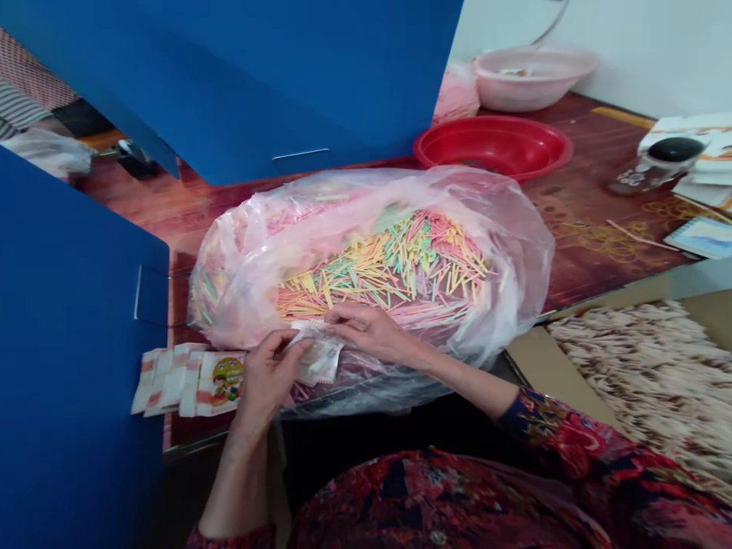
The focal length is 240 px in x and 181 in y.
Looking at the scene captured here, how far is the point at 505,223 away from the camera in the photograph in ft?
1.39

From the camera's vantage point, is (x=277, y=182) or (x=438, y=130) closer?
(x=438, y=130)

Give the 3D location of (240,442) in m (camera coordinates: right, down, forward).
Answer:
(-0.129, 0.228, 0.234)

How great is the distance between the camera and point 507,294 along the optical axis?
0.41 metres

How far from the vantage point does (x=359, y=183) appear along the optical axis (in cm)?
47.3

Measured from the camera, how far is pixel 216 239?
414 mm

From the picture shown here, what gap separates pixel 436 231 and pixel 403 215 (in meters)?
0.08

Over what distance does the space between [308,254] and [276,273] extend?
3.24 inches

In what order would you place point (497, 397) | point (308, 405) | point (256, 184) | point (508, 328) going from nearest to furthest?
point (497, 397)
point (308, 405)
point (508, 328)
point (256, 184)

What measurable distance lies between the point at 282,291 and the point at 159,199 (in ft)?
2.03

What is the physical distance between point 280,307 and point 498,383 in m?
0.33

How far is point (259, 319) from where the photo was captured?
0.35 meters

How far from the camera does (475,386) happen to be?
0.876 feet

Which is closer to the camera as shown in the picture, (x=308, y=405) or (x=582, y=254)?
(x=308, y=405)

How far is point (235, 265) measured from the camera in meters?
0.37

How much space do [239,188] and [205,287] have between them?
0.46m

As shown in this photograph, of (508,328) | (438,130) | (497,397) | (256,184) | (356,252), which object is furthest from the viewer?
(256,184)

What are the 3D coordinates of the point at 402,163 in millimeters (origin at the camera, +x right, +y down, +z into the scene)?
(100, -414, 677)

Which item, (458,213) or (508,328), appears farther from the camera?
(458,213)

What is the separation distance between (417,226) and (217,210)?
51.9 centimetres

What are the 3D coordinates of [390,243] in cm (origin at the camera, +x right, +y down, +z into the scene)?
(4.6, -8.2, 47.0)

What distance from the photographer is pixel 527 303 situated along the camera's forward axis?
16.02 inches

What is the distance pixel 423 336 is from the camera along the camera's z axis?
394 millimetres
